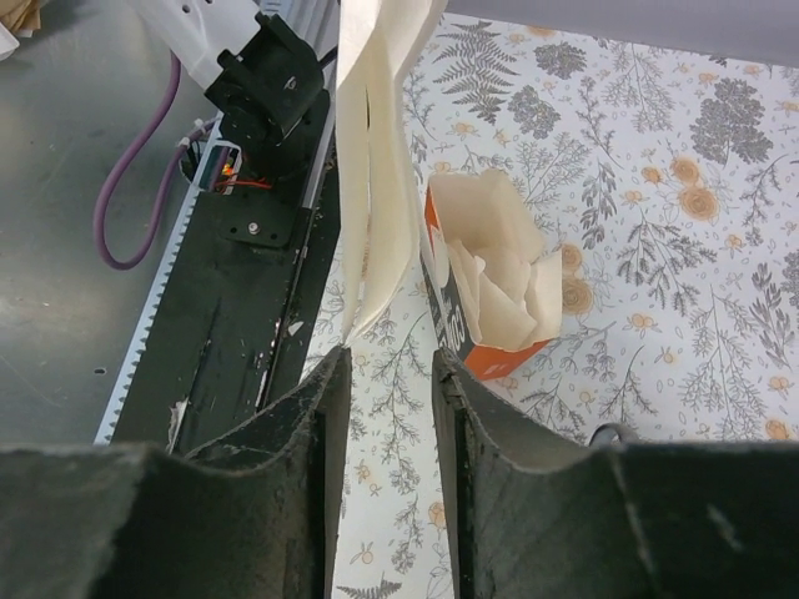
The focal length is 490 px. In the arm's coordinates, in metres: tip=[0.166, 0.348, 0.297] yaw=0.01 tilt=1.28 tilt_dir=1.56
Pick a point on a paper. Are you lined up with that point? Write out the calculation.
Paper: pixel (383, 34)
Going straight down, the gripper lands at: (377, 451)
Gap right in the image: about -0.004 m
Gap up in the image: about 0.033 m
Image right, in the arm's axes = (cos(yaw), sin(yaw)) = (cos(0.01), sin(0.01)) = (1.000, 0.010)
Image up, in the arm's axes = (-sin(yaw), cos(yaw)) = (-0.010, 1.000)
Move = gap right * image right + gap up * image up = -0.004 * (1.000, 0.010) + 0.033 * (-0.010, 1.000) = (-0.004, 0.033) m
Target = tip + move = (0.166, 0.348) + (-0.004, 0.033) = (0.162, 0.381) m
Distance to move = sqrt((-0.004)^2 + 0.033^2) = 0.033 m
Lined up (within 0.02 m)? 0.033 >= 0.02, so no
